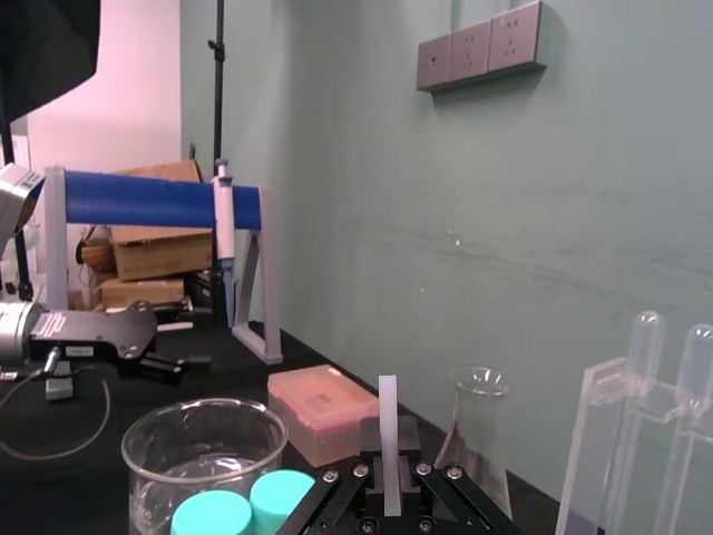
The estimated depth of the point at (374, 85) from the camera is 102.3 cm.
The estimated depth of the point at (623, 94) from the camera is 58.7 cm.
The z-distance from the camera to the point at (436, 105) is 86.7 cm.
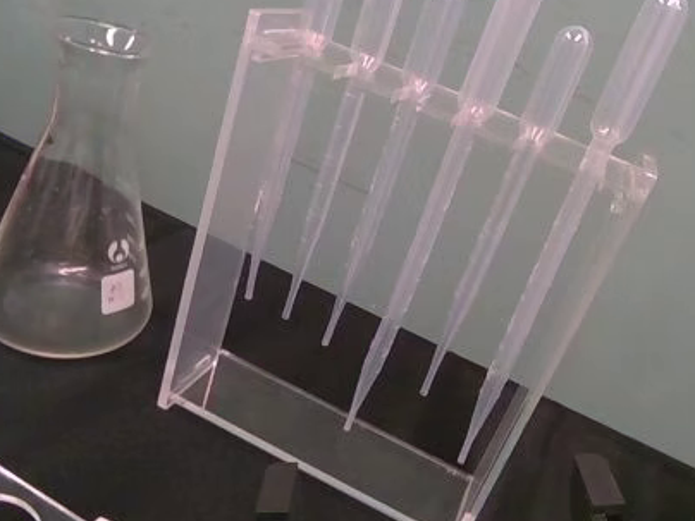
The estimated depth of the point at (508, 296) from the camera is 65.4 cm.
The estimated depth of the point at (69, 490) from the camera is 27.5 cm.
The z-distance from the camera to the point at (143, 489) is 28.4 cm.
